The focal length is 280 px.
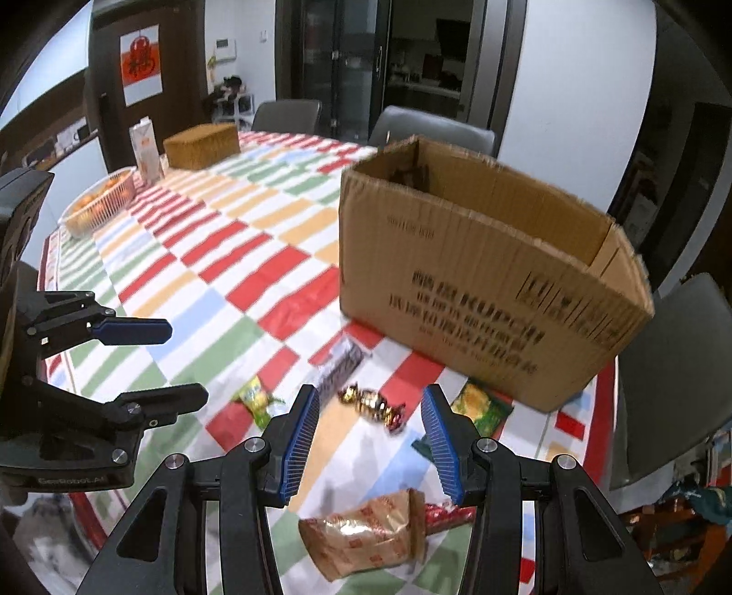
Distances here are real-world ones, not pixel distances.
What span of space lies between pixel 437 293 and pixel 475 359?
71 millimetres

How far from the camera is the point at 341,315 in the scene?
0.941 ft

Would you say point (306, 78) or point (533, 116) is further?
point (306, 78)

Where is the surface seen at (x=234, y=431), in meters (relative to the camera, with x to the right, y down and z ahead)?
(-0.113, 0.097, 0.201)

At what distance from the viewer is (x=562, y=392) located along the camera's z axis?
187mm

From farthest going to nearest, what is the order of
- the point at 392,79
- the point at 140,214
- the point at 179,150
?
the point at 392,79 > the point at 179,150 > the point at 140,214

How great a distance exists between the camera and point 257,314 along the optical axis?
0.921ft

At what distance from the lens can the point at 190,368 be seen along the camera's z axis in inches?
9.19

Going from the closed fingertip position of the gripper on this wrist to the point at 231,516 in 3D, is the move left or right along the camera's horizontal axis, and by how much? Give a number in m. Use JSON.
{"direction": "left", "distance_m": 0.034}

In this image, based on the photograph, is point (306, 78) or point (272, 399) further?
point (306, 78)

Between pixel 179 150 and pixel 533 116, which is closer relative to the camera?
pixel 179 150

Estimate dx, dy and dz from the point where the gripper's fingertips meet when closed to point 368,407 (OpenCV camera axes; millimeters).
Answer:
(-2, 35, 81)

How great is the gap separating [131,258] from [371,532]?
503 millimetres

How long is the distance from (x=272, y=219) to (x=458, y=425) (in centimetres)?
40.7

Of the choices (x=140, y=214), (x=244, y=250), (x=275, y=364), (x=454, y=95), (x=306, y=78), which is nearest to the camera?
(x=275, y=364)

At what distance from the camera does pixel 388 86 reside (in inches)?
98.63

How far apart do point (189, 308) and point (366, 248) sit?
22.5cm

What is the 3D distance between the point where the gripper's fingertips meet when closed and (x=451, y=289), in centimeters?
9.5

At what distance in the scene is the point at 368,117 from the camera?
1.43m

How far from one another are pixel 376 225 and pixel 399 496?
0.584 ft

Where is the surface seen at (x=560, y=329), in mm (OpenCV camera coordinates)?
(124, 9, 154)

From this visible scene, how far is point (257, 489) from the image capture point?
0.06 meters

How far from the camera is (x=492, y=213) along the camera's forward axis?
26.6cm

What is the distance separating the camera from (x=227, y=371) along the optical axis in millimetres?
236

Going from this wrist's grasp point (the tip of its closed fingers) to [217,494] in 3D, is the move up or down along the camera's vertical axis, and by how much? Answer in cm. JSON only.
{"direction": "down", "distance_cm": 1.7}

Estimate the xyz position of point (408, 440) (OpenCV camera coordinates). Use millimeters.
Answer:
(30, 100, 208)

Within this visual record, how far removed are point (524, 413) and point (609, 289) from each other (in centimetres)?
15.0
